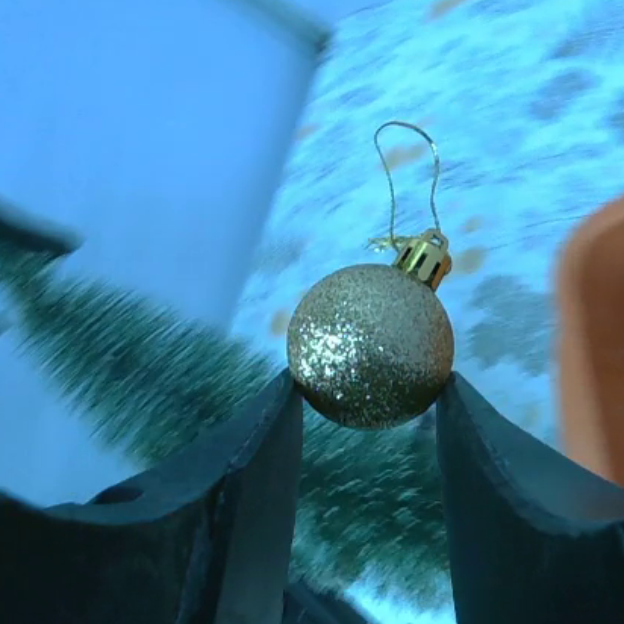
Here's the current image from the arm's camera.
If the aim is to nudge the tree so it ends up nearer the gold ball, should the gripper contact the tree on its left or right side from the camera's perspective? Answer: left
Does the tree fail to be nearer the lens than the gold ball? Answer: yes
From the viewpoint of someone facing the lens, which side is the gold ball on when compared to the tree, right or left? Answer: left
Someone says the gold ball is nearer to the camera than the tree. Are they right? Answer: yes
